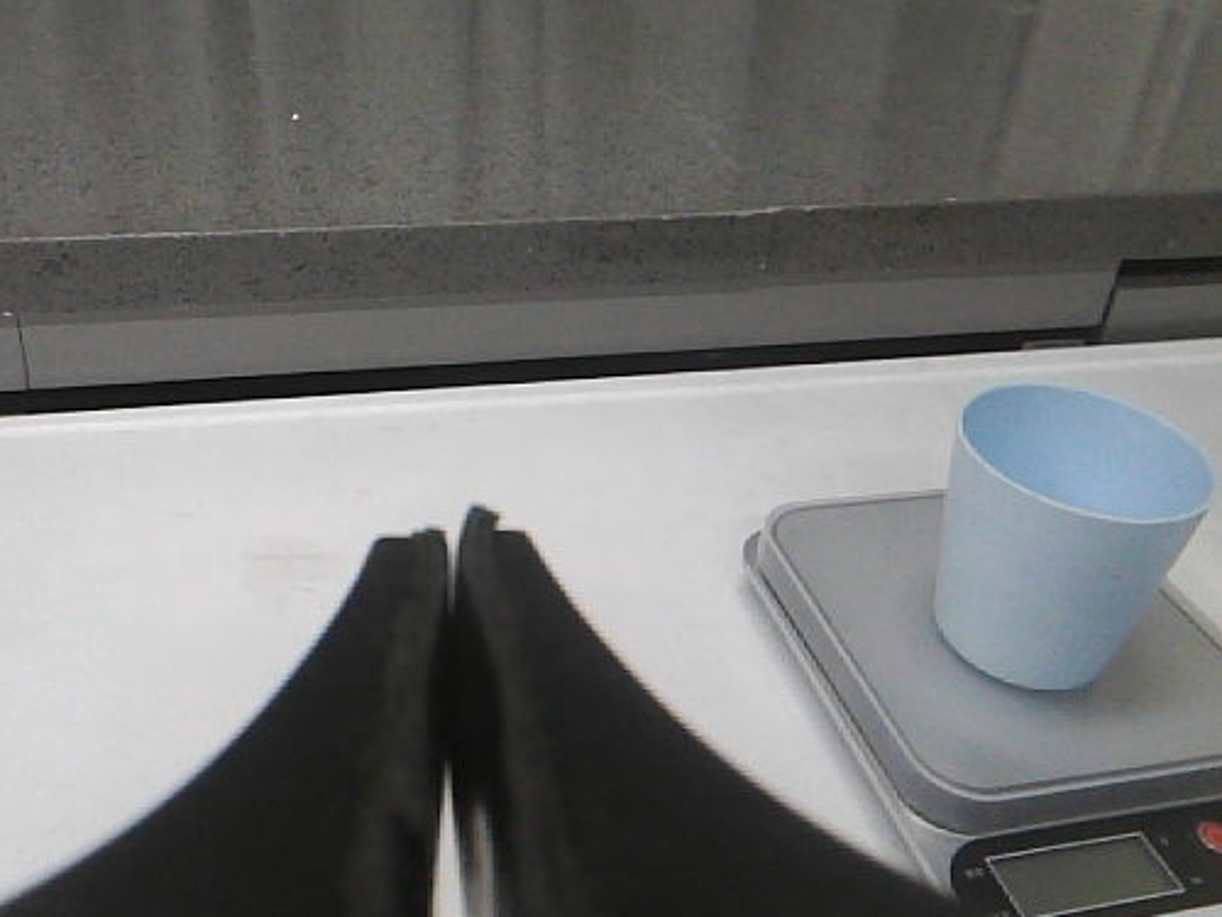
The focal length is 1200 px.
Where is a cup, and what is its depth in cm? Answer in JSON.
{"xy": [1069, 568], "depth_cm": 37.0}
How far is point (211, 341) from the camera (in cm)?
59.4
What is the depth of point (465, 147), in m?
0.662
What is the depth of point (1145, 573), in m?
0.368
